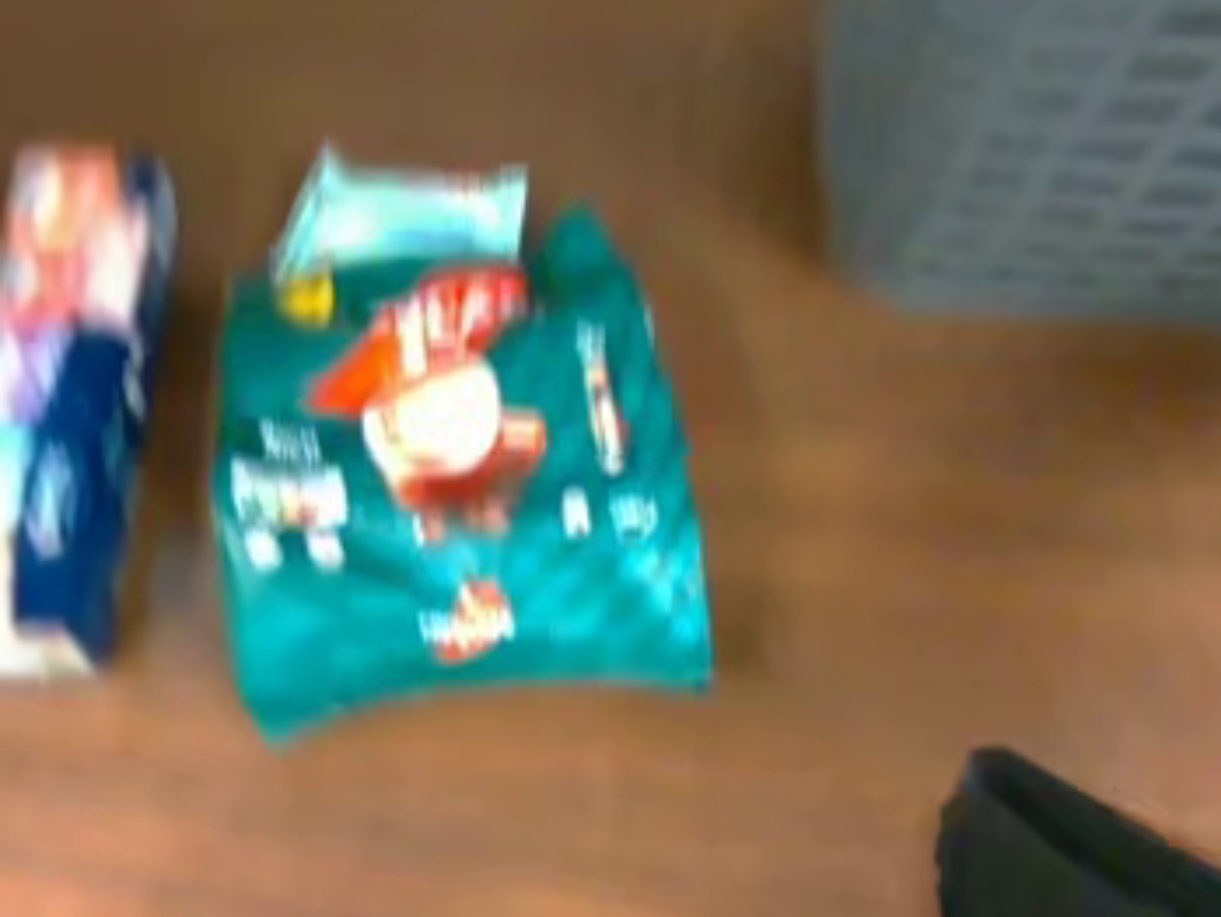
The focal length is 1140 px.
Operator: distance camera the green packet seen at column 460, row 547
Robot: 45.6 centimetres
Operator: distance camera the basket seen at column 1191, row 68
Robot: 39.0 centimetres
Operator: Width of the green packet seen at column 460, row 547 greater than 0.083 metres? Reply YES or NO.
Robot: YES
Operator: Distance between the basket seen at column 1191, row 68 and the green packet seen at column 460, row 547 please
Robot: 31.3 centimetres
